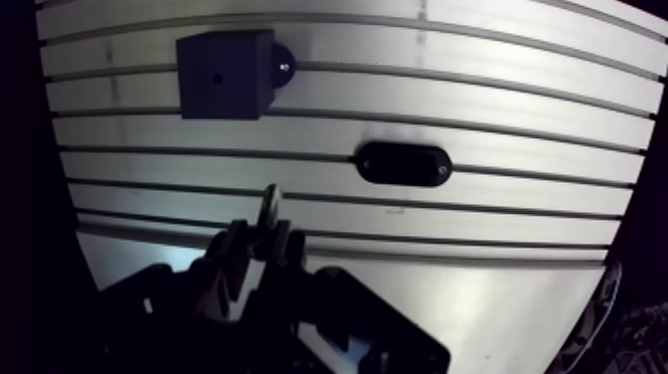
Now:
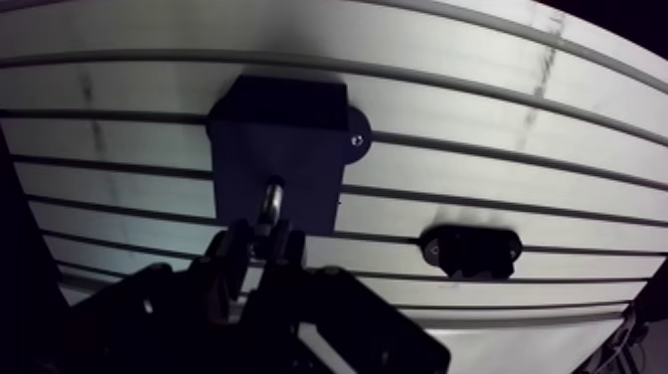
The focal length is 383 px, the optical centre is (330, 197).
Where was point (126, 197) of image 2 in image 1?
[132, 136]
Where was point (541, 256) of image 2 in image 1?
[477, 177]
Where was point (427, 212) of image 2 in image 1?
[356, 130]
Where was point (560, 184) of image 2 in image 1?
[471, 98]
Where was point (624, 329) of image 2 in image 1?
[611, 282]
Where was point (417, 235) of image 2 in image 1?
[351, 153]
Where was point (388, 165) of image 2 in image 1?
[313, 89]
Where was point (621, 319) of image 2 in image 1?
[603, 268]
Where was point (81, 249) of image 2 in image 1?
[96, 192]
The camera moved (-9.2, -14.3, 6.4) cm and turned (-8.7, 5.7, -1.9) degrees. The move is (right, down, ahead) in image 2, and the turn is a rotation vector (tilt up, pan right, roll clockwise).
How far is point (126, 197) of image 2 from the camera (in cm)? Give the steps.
In image 1: (132, 136)
Lens distortion: too large to triangulate
Depth ≈ 31.2 cm
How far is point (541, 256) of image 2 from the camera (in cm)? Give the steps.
In image 1: (477, 177)
Lens distortion: too large to triangulate
Depth ≈ 35.6 cm
